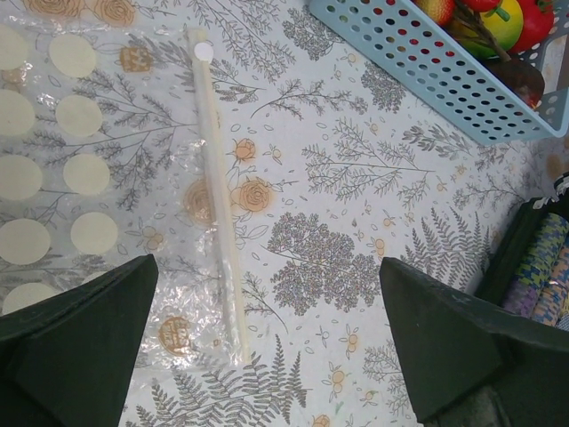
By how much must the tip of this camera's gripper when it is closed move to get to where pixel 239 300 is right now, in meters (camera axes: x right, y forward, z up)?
(-0.028, 0.145, -0.047)

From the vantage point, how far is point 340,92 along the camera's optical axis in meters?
0.376

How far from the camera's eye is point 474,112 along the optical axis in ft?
1.340

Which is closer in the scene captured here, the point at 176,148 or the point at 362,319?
the point at 176,148

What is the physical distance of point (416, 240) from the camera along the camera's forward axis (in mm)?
408

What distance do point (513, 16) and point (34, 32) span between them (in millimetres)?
428

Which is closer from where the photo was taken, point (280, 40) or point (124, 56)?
point (124, 56)

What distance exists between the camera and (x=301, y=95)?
1.162ft

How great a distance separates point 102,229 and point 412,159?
0.313 m

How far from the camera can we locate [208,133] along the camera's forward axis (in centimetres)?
29.4

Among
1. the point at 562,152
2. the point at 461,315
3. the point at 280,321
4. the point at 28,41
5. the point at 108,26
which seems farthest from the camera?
the point at 562,152

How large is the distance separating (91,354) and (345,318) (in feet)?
0.958

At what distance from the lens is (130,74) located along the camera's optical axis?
0.933 feet

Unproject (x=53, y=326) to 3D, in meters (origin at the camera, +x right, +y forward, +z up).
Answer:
(-0.049, 0.078, -0.024)

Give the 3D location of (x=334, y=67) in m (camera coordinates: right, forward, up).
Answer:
(0.049, 0.374, 0.142)

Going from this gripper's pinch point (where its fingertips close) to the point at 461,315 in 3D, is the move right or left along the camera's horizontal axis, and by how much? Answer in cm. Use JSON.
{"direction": "right", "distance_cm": 4.8}

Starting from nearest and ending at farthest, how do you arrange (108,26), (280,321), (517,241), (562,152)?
(108,26) → (280,321) → (517,241) → (562,152)

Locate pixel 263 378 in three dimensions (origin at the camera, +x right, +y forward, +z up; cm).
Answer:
(-1.8, 31.7, -13.8)

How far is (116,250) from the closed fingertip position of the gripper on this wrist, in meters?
0.168

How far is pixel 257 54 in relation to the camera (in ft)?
1.103

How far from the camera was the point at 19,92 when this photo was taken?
0.249 metres

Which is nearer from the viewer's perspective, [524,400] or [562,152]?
[524,400]

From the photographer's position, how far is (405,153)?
0.410m

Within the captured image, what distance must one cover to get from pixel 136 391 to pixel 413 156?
13.53 inches

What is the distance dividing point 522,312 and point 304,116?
1.011 feet

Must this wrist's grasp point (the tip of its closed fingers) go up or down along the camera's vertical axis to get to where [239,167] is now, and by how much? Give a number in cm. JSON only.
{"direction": "up", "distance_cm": 5.9}

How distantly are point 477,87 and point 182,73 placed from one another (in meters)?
0.277
